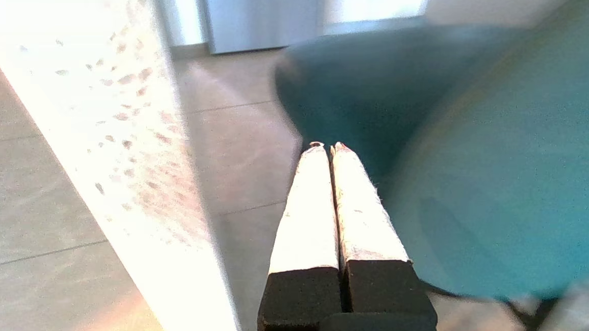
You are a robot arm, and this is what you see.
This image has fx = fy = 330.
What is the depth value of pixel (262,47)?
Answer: Pixel (262,47) sits about 186.8 cm away.
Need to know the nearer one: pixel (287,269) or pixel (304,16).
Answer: Pixel (287,269) is closer to the camera.
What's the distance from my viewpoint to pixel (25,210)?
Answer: I'd say 102.7 cm.
